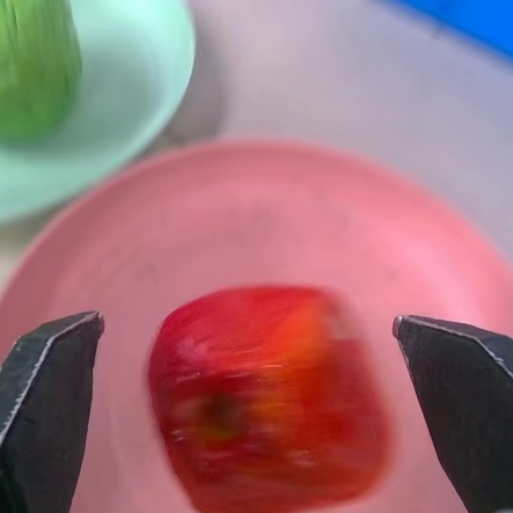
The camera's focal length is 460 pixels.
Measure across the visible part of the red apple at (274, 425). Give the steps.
True size ≈ 5.5 cm
Edges: (229, 290), (302, 510)
Apparent size = √((302 − 229)² + (510 − 290)²) = 232 px
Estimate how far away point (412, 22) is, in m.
0.264
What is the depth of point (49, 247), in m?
0.166
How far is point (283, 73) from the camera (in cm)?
23.9
